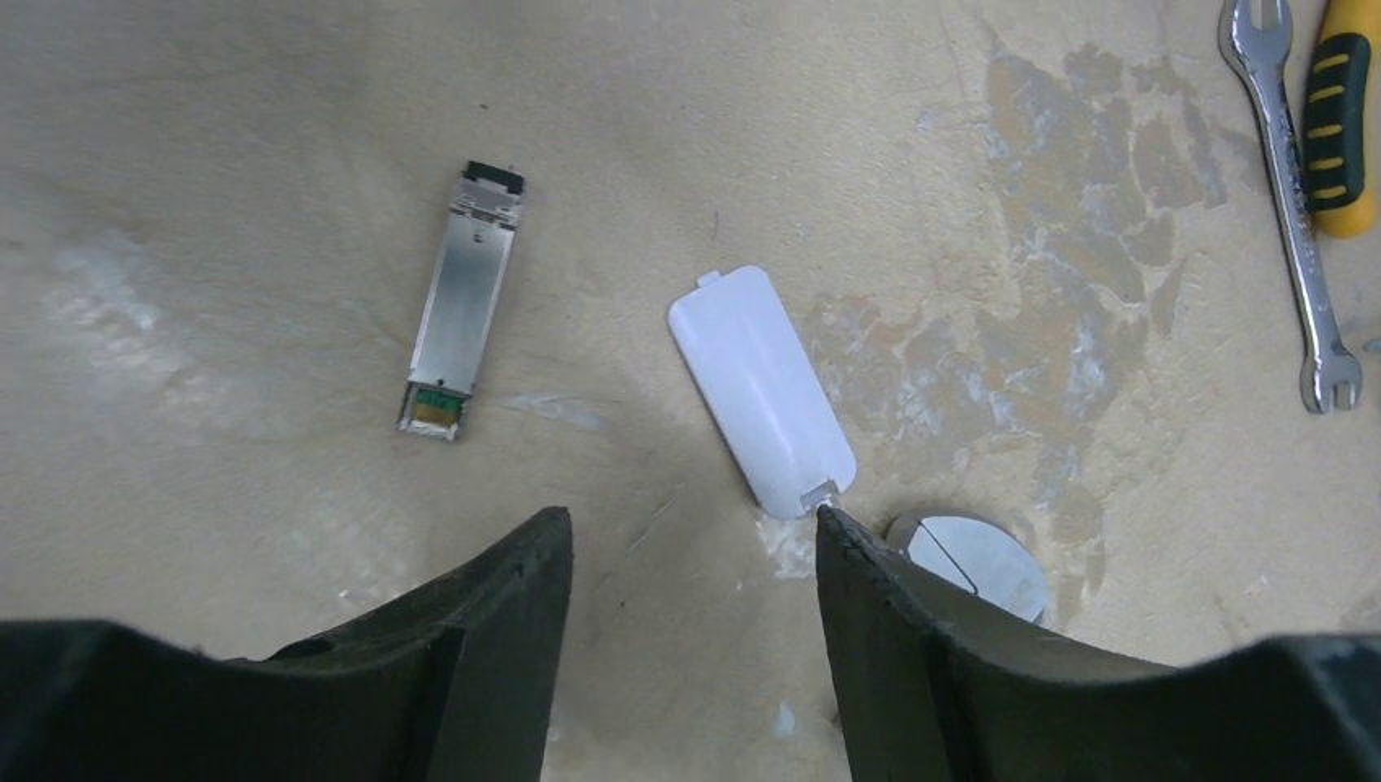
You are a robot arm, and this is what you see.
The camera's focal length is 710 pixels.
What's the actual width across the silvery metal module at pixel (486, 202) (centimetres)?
1.3 centimetres wide.
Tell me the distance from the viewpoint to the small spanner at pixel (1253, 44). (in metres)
Estimated at 0.209 metres.
